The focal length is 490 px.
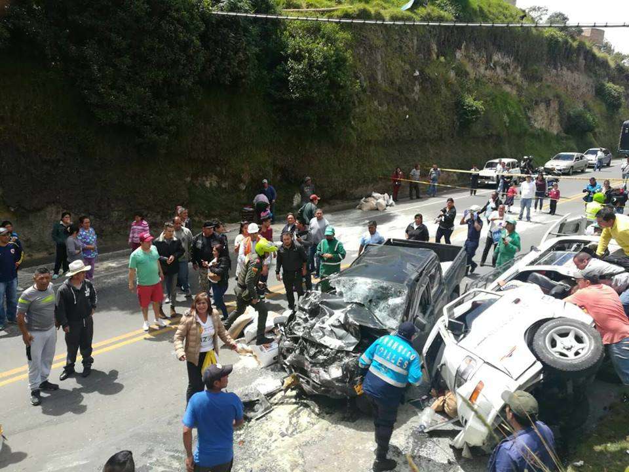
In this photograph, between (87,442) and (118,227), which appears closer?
(87,442)

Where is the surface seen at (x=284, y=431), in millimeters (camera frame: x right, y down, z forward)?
(-351, 2245, 5633)

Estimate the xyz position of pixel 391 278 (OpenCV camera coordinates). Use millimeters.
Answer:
(1101, 614, 6996)

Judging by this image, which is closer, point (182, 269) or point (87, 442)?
point (87, 442)

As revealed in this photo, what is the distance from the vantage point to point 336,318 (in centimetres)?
622

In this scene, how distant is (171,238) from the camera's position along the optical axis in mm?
9117

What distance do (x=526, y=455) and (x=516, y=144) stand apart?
36275 mm

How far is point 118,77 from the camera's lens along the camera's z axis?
1352 cm

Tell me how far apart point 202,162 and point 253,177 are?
2.06 meters

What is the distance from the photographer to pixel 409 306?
658 centimetres

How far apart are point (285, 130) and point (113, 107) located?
23.6 feet

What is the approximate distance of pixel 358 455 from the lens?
523 centimetres

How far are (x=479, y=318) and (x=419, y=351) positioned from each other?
883 millimetres

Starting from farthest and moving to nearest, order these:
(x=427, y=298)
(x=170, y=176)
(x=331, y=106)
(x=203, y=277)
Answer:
(x=331, y=106) → (x=170, y=176) → (x=203, y=277) → (x=427, y=298)

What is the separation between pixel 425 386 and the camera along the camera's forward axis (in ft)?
20.5

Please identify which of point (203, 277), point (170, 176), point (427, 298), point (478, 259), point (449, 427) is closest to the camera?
point (449, 427)

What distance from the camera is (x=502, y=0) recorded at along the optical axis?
43.6 metres

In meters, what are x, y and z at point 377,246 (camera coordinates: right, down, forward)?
(1.10, 0.19, 8.57)

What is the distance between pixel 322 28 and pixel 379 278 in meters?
15.4

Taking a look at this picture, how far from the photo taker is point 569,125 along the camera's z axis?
43.9 metres

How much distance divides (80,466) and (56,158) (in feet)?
34.1

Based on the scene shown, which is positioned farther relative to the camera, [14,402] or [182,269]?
[182,269]

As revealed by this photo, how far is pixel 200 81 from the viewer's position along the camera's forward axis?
16.1 metres
